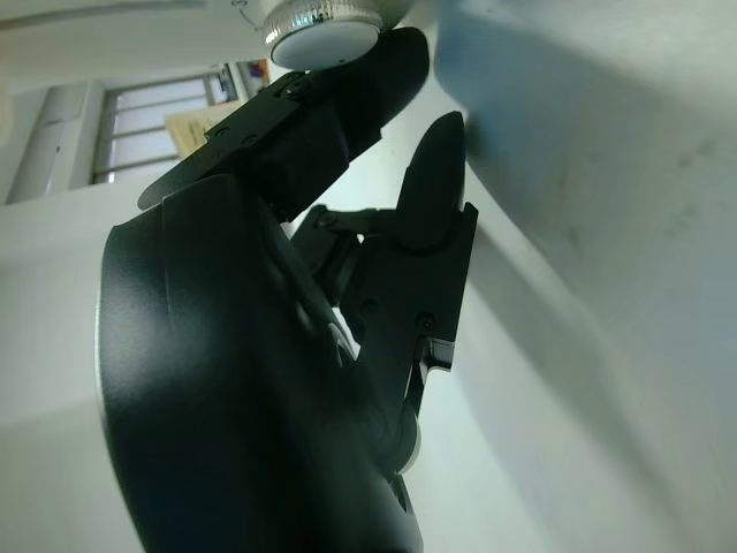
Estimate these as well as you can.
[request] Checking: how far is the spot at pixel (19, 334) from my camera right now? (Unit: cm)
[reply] Close to 188.9 cm.
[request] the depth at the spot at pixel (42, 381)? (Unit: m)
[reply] 1.761 m from the camera.
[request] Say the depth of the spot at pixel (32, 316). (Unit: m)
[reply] That's 1.961 m.
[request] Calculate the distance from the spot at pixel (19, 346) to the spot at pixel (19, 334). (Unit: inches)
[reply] Around 2.9 in.
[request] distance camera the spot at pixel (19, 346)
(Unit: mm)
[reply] Looks like 1854 mm.
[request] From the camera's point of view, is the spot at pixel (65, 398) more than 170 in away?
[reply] no
